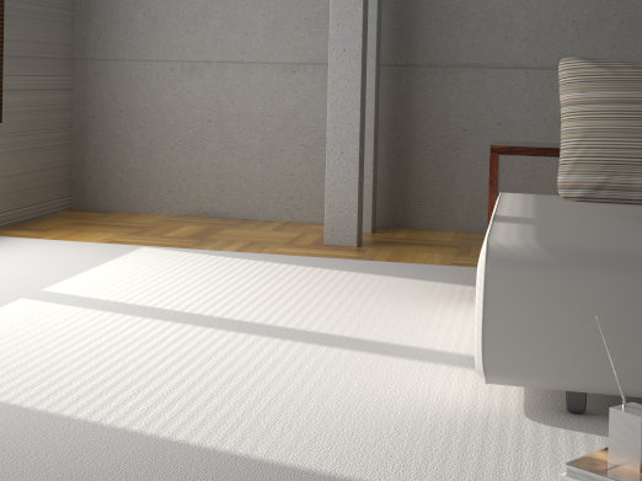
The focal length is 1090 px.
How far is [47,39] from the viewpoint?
7226 millimetres

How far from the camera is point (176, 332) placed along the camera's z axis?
4.25 m

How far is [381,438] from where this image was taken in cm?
313

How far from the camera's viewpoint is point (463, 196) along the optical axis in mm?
7297

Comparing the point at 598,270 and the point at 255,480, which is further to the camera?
the point at 598,270

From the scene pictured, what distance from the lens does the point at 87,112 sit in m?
7.72

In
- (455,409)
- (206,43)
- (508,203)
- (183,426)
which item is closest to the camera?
(183,426)

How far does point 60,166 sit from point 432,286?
3.34m

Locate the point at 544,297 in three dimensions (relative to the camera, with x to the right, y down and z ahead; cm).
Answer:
(66, 16, 331)

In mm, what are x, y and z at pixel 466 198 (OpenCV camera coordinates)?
(962, -283, 7294)

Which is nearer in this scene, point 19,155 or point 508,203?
point 508,203

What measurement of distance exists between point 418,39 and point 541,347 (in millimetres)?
4204

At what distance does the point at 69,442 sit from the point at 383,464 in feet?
2.76

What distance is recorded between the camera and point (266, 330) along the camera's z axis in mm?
4352

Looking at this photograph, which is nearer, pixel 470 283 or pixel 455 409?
pixel 455 409

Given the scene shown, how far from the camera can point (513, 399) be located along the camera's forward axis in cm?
356

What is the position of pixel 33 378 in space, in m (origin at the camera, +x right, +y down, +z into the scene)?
(-0.93, 0.45, 3.57)

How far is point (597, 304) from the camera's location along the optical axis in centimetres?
328

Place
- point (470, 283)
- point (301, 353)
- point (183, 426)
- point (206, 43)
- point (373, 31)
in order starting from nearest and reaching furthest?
point (183, 426) < point (301, 353) < point (470, 283) < point (373, 31) < point (206, 43)

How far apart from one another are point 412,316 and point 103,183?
371 cm

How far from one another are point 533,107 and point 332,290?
102 inches

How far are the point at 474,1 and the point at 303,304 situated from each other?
10.2 feet

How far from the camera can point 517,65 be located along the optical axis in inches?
280
